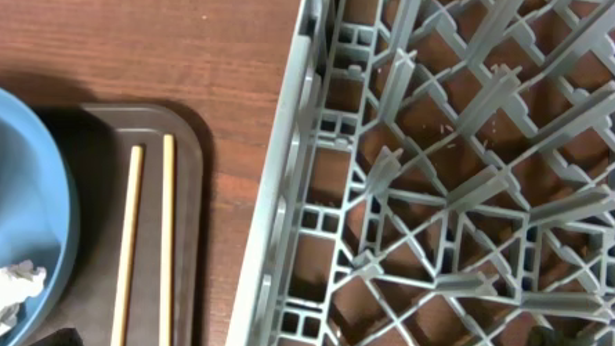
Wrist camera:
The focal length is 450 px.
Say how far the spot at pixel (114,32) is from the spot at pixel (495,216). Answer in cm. ~31.1 cm
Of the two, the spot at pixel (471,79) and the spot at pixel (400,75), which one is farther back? the spot at pixel (471,79)
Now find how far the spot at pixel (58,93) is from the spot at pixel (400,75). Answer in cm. ~25.8 cm
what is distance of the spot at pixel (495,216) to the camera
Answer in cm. ~29.4 cm
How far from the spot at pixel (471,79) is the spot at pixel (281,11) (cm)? ~15.0 cm
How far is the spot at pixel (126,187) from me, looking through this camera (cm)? ~31.4 cm
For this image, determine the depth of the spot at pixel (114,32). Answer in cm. ~35.1 cm
